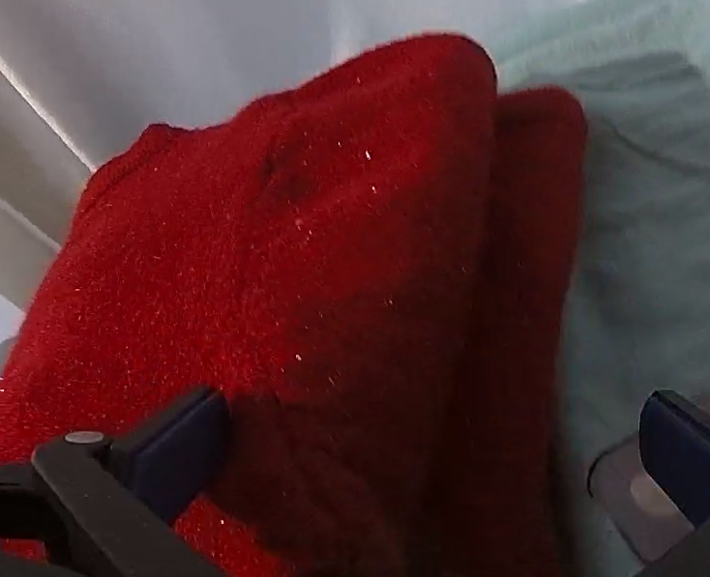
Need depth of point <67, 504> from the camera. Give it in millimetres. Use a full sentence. The distance between the lens and point <67, 504> is 76 millimetres.
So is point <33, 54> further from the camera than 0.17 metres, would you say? yes
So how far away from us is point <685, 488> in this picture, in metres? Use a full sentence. Point <685, 488> sits 0.10 metres from the camera.
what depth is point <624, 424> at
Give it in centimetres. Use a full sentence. The estimated depth of point <624, 424> from the camera is 20 centimetres.
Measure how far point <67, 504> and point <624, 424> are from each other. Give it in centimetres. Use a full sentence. The 3D distance between point <67, 504> and point <624, 424> comes to 17 centimetres.
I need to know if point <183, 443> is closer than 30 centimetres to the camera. yes
